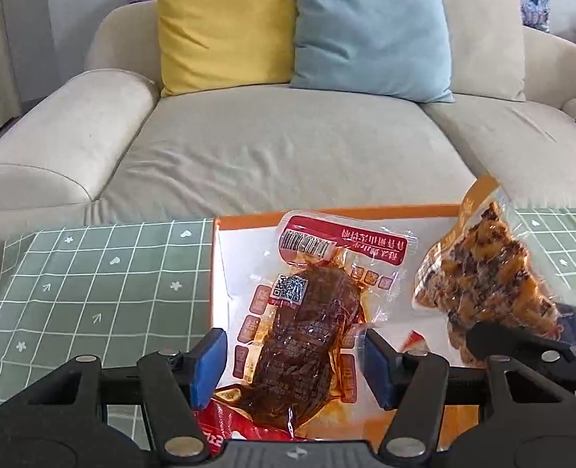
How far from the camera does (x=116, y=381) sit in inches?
3.35

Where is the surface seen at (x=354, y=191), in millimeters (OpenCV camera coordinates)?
(108, -70, 608)

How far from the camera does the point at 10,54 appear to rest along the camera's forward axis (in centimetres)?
188.9

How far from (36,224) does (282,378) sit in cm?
62.5

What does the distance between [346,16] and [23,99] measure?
2.45 m

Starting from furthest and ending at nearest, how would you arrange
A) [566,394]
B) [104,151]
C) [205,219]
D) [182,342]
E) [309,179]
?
1. [104,151]
2. [309,179]
3. [205,219]
4. [182,342]
5. [566,394]

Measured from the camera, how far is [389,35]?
871 mm

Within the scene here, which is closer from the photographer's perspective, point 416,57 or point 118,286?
point 118,286

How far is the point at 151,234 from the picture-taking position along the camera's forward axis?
0.51 meters

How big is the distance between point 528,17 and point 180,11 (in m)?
1.26

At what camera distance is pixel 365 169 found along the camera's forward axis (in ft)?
2.12

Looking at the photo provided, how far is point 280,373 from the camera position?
0.436 ft

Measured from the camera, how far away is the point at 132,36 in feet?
3.22

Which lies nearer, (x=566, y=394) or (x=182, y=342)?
(x=566, y=394)

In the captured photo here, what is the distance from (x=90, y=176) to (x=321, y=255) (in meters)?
0.61

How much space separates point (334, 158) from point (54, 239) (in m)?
0.49

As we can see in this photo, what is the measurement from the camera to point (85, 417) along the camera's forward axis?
6.3 cm

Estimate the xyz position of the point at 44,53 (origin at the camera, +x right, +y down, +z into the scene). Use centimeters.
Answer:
(-162.4, -121.5, 191.6)

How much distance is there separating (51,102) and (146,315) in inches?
26.92

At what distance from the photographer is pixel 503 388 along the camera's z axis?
0.237 ft

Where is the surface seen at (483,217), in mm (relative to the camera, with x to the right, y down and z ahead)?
(87, -8, 154)

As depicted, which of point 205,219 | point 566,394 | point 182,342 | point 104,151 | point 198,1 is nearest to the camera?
point 566,394

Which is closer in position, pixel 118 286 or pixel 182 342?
pixel 182 342
